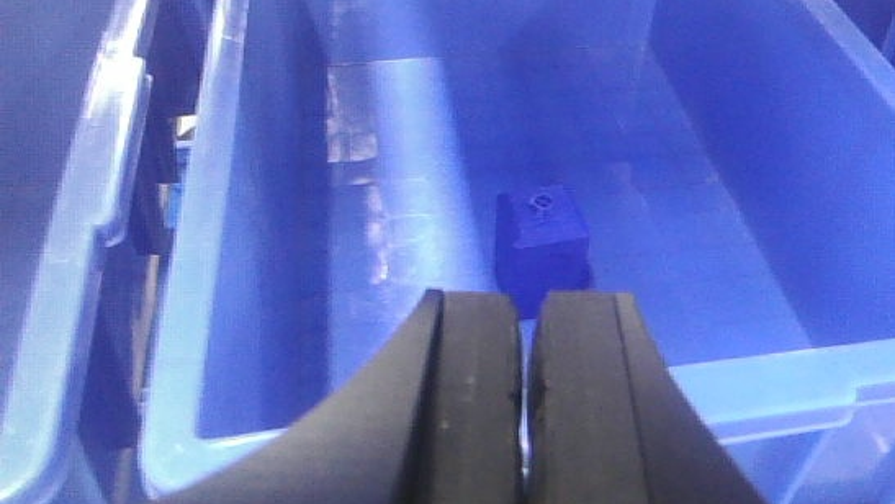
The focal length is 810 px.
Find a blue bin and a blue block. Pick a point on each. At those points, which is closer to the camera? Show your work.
Blue bin: pixel (449, 36), depth ≈ 69.1 cm
Blue block: pixel (540, 229), depth ≈ 45.9 cm
Depths: 45.9 < 69.1
Closer: blue block
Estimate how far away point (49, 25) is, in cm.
49.5
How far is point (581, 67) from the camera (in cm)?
70.5
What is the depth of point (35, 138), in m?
0.539
